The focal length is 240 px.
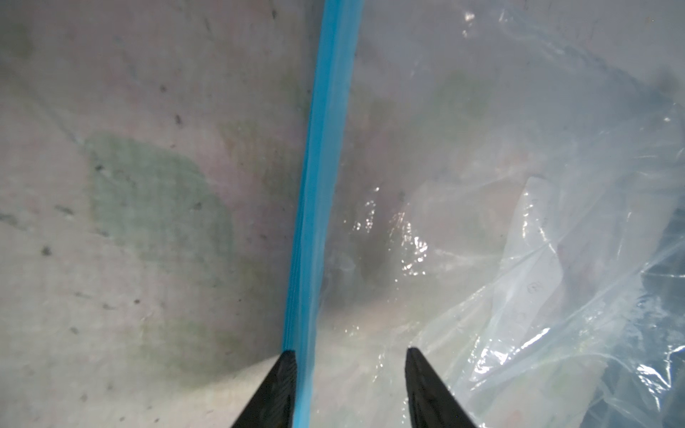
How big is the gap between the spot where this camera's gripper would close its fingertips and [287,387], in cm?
2.3

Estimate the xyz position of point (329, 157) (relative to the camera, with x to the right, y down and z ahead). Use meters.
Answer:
(-0.007, -0.023, 0.090)

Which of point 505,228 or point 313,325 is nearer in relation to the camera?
point 313,325

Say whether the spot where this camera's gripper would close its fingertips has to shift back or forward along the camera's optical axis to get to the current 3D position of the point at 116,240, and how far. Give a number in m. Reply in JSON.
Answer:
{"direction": "back", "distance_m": 0.023}

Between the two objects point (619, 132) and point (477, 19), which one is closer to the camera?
point (477, 19)

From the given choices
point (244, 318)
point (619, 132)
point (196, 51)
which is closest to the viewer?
point (196, 51)

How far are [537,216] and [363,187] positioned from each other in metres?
0.122

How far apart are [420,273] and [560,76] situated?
12.5 centimetres

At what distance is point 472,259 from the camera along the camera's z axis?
0.446ft

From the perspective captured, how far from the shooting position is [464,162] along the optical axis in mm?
117

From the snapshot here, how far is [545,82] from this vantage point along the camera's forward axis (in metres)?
0.126

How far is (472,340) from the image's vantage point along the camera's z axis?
15.5 cm

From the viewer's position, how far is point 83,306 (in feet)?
0.234

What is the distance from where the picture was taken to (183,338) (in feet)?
0.280

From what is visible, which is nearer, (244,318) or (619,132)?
(244,318)

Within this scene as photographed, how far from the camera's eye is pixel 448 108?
106 mm

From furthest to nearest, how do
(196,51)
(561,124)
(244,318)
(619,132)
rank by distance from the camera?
(619,132) → (561,124) → (244,318) → (196,51)

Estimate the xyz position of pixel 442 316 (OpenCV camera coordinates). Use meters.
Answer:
(0.055, 0.051, 0.140)

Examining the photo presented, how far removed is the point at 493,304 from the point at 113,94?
0.196m

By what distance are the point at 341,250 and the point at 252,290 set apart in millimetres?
37

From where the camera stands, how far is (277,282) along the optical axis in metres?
0.095

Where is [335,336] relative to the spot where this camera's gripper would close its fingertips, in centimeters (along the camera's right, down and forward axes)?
(-0.5, -0.1, 1.8)

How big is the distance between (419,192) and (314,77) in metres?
0.063

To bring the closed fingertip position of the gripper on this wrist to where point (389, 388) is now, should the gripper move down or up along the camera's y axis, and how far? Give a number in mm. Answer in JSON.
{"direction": "down", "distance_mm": 37}

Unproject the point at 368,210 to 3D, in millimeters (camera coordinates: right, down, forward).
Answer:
(9, -5, 103)

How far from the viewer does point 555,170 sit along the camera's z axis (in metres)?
0.146

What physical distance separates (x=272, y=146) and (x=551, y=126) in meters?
0.153
